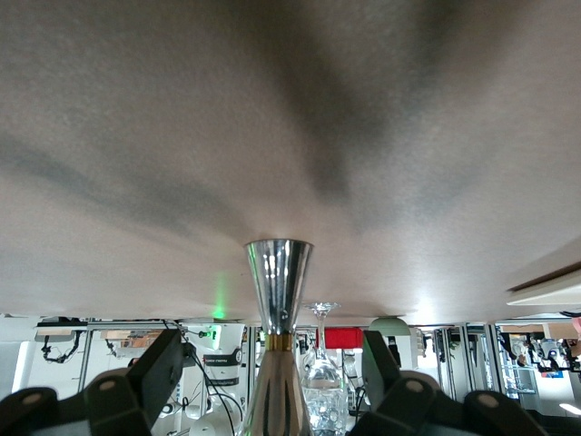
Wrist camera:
distance the metal jigger @ (277,318) to pixel (45,104) (centimeters) = 14.5
pixel (404,209) vs the metal jigger @ (277,318) nearer = pixel (404,209)
real distance pixel (404,209) to pixel (257,89) (centimeters) = 9.1
